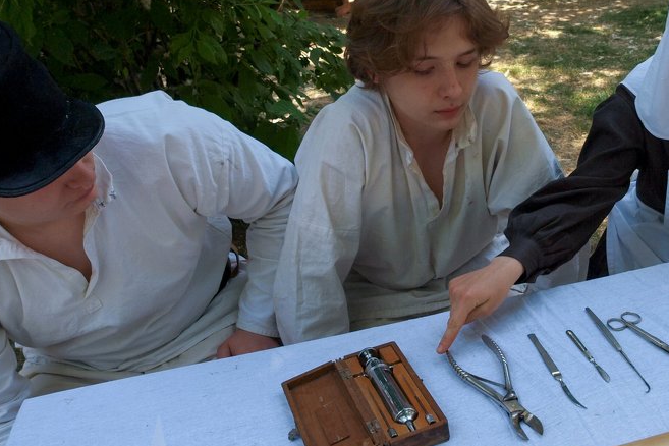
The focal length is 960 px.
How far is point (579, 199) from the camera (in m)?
1.657
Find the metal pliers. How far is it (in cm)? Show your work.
Pixel: (498, 396)
Edge pixels: (446, 352), (540, 434)
Apparent size = sqrt((540 - 446)^2 + (434 - 352)^2) = 125 px
Real size ≈ 15.5 cm
Depth = focal length * real size / apparent size = 960 * 15.5 / 125 = 119.0 cm
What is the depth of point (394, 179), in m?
1.762
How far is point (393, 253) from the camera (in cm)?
184.8
